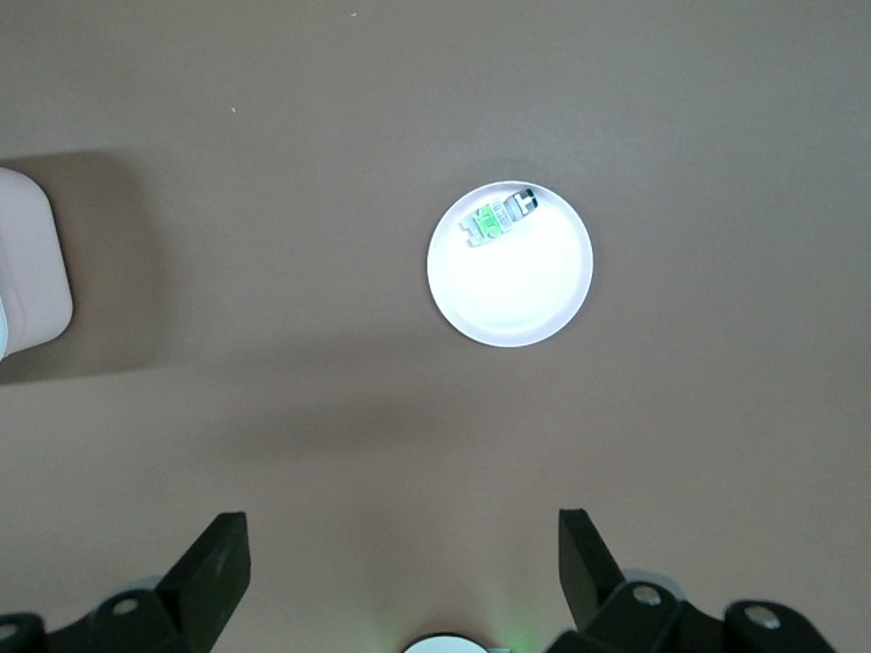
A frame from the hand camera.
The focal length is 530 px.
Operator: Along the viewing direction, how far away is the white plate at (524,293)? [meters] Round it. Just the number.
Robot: 0.61
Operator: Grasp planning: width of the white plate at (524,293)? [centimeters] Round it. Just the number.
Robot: 19
